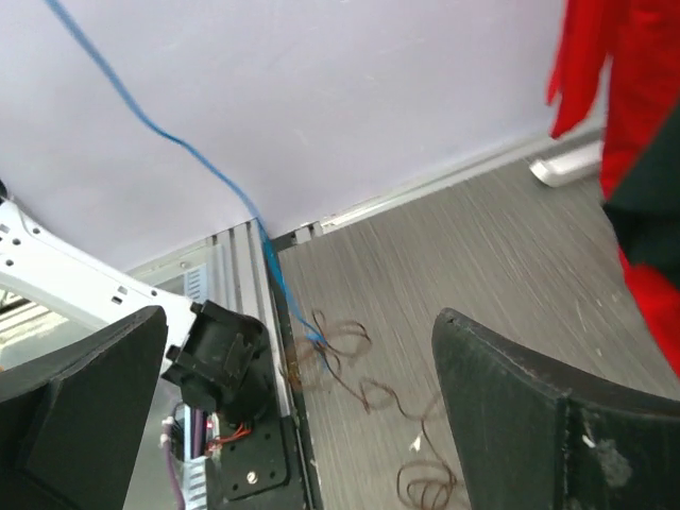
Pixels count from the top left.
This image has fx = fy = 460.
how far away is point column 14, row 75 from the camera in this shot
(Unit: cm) About 51.2 cm.
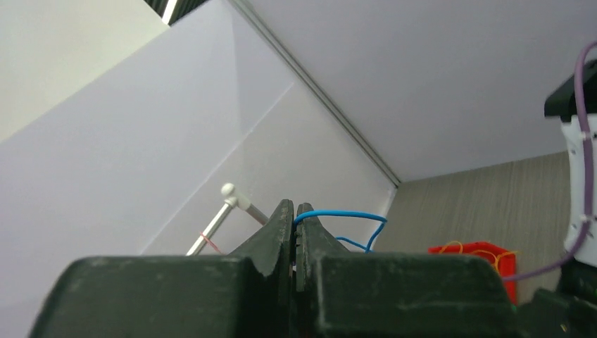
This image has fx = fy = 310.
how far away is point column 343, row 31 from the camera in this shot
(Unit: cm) About 88.8 cm.
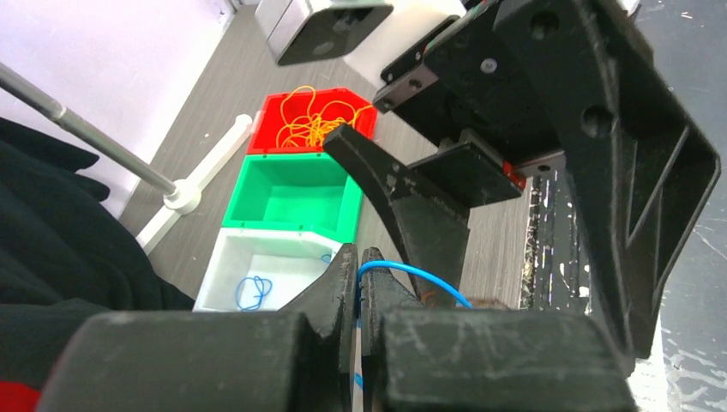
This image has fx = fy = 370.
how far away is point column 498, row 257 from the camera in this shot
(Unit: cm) About 47.3 cm.
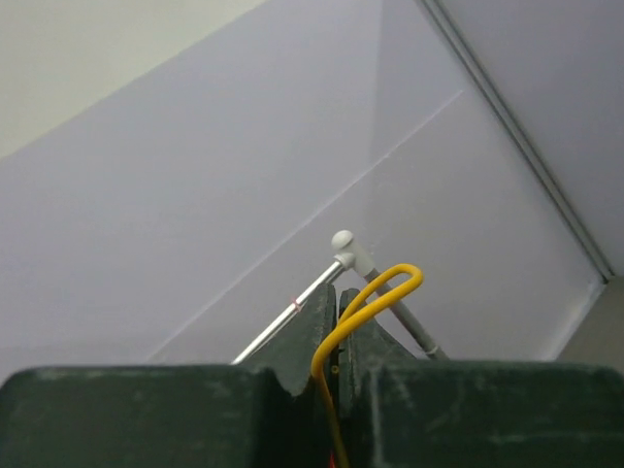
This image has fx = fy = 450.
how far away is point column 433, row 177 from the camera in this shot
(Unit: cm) About 90.6 cm.
